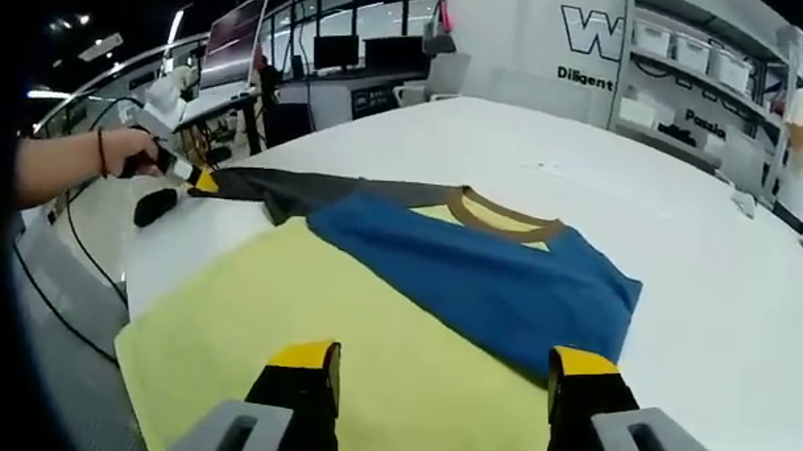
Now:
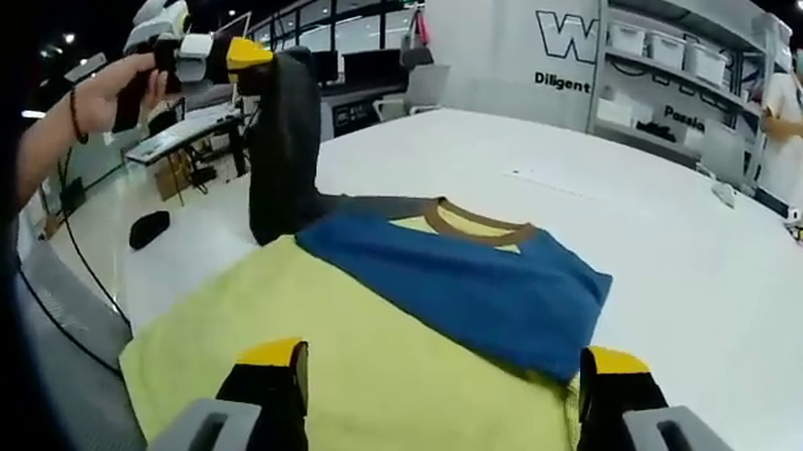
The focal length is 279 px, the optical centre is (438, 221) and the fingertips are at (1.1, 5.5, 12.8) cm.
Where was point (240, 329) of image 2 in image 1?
[246, 317]
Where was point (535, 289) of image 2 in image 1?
[563, 292]
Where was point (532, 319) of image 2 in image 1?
[558, 325]
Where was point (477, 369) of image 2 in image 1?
[497, 376]
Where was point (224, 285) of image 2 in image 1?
[231, 269]
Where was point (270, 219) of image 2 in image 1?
[283, 201]
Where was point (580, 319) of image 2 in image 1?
[609, 328]
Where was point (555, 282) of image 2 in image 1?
[584, 286]
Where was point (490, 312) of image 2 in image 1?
[516, 314]
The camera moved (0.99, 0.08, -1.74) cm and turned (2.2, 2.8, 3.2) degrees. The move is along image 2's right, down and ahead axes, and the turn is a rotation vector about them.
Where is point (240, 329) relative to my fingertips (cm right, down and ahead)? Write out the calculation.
In image 1: (246, 317)
Lens distortion: too large to triangulate
Depth ≈ 18.0 cm
Right of the camera ≈ -16.9 cm
Down from the camera ≈ 9.2 cm
From the fingertips = (right, down, depth) - fingertips = (-16.9, 9.2, 18.0) - (1.1, 5.5, 12.8) = (-18.0, 3.7, 5.2) cm
Between the fingers? no
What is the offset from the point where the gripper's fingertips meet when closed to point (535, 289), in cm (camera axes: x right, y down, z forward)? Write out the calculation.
In image 1: (563, 292)
Lens distortion: too large to triangulate
Depth ≈ 23.1 cm
Right of the camera ≈ 8.6 cm
Down from the camera ≈ 6.0 cm
From the fingertips = (right, down, depth) - fingertips = (8.6, 6.0, 23.1) - (1.1, 5.5, 12.8) = (7.5, 0.5, 10.3) cm
Between the fingers? no
